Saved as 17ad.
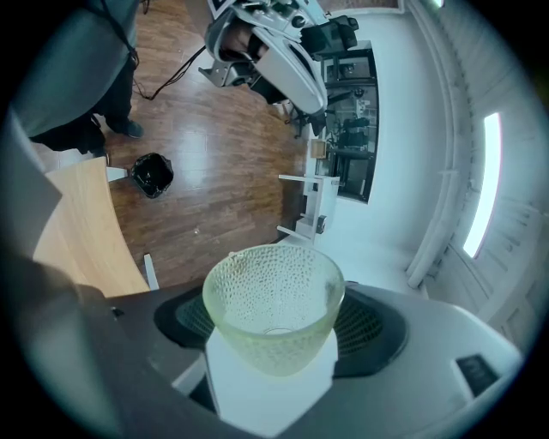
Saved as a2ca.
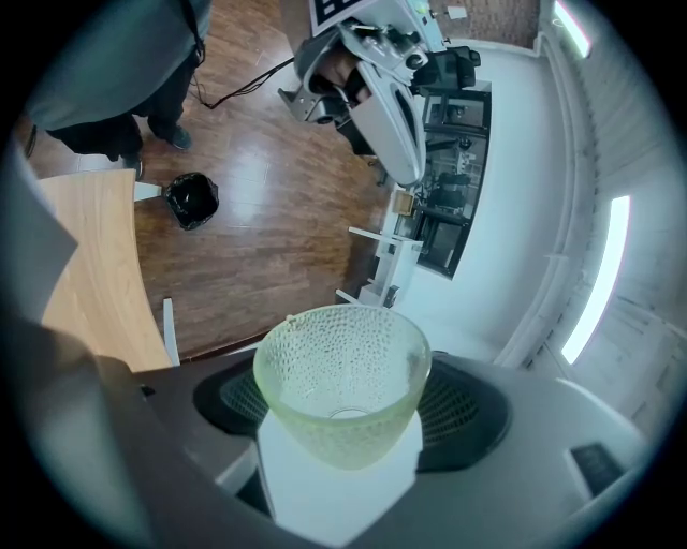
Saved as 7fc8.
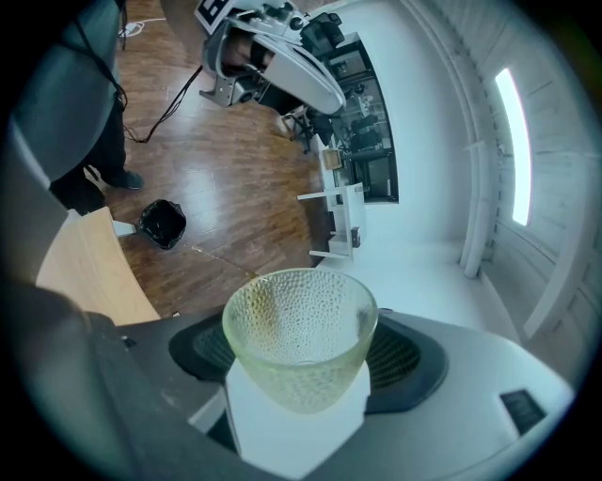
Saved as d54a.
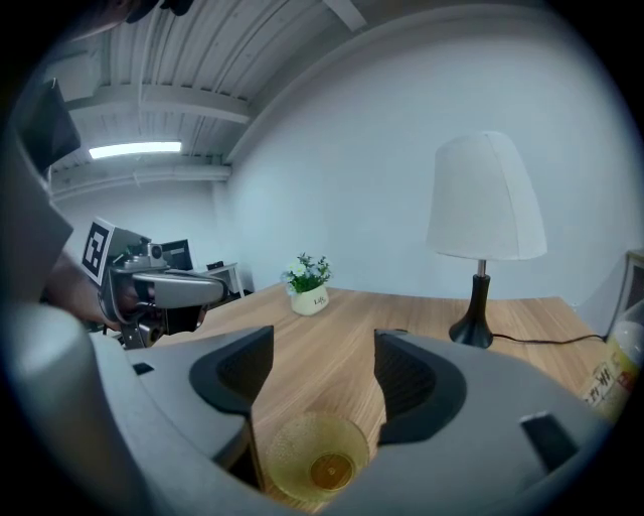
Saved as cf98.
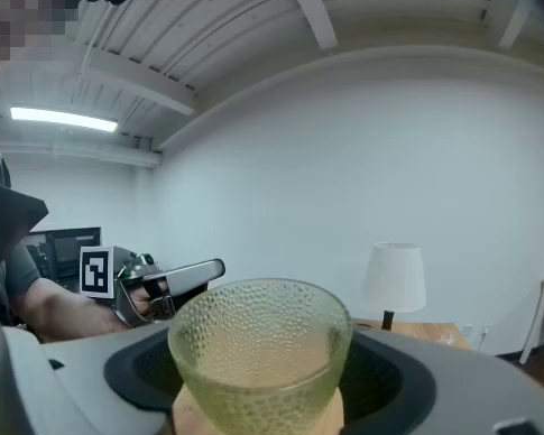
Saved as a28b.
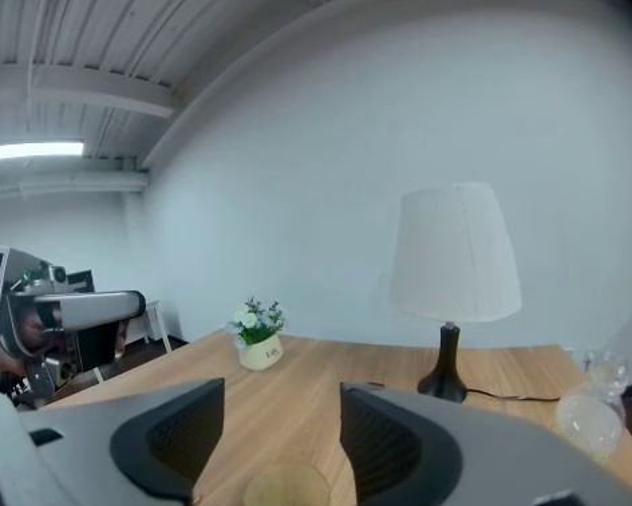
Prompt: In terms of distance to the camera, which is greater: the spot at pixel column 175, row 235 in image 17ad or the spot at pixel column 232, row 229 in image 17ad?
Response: spot at pixel column 232, row 229 in image 17ad

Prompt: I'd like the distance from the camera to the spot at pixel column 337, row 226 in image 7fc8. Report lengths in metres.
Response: 2.32

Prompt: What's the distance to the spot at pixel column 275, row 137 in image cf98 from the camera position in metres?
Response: 1.16

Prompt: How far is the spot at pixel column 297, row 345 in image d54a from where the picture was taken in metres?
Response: 0.26

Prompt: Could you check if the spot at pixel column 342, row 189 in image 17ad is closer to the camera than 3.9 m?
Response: yes

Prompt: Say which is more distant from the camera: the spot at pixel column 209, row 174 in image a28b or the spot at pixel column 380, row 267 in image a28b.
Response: spot at pixel column 209, row 174 in image a28b

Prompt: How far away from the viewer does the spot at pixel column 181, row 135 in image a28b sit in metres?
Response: 1.34

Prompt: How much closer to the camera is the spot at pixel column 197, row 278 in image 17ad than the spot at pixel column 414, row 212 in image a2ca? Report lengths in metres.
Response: 1.17

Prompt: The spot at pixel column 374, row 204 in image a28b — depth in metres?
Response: 0.82

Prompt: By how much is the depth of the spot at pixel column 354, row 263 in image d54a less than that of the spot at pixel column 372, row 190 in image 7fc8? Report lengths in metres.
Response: 1.18

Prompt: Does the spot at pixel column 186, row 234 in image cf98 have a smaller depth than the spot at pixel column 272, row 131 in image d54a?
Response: no

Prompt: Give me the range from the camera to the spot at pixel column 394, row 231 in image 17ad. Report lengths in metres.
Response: 1.47

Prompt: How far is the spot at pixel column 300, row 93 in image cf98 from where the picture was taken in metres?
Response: 1.04

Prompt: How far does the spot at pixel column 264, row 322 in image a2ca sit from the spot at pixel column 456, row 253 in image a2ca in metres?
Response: 2.29

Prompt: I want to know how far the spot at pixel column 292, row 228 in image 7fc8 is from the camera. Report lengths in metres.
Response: 1.61

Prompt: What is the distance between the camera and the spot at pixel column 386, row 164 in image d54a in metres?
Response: 0.68

